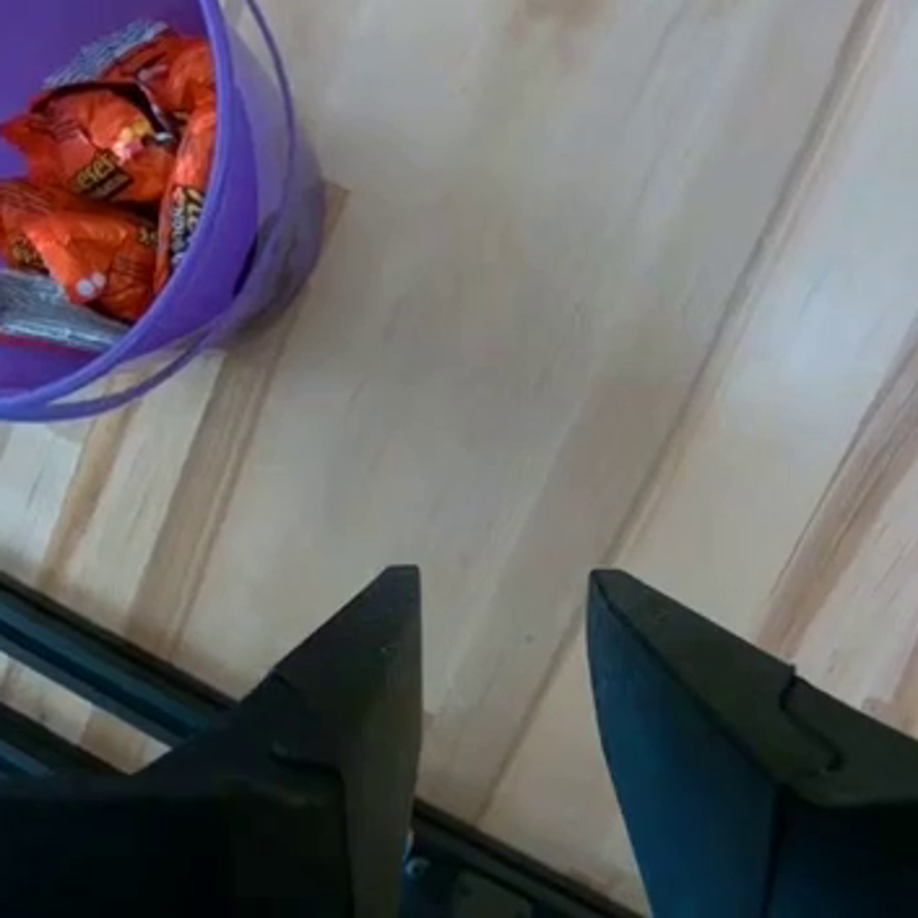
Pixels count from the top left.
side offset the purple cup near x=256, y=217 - 6 centimetres left
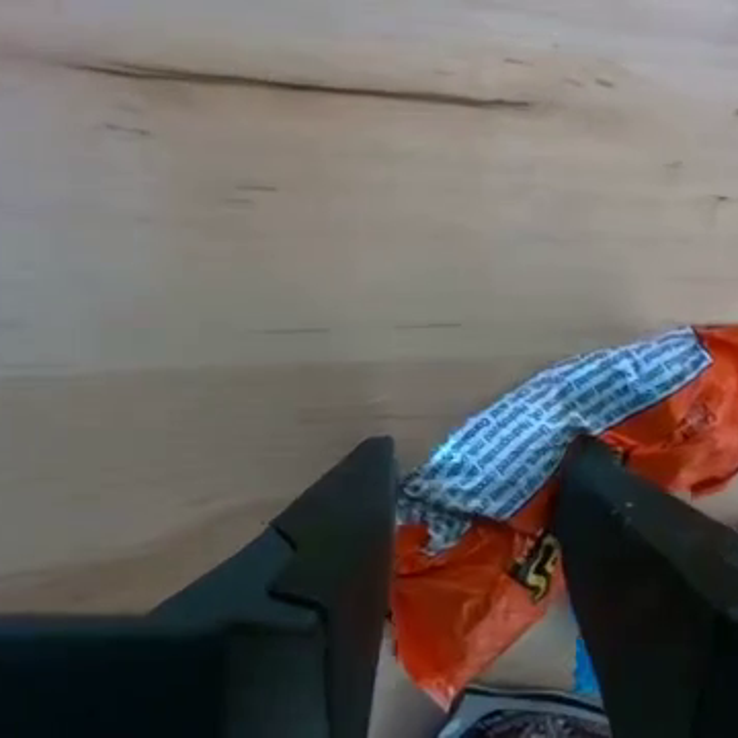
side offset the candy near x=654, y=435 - 2 centimetres right
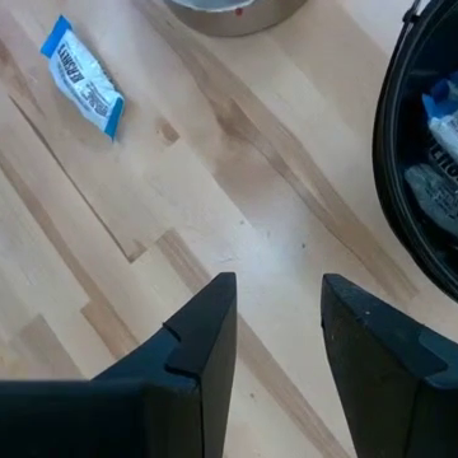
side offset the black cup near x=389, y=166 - 4 centimetres right
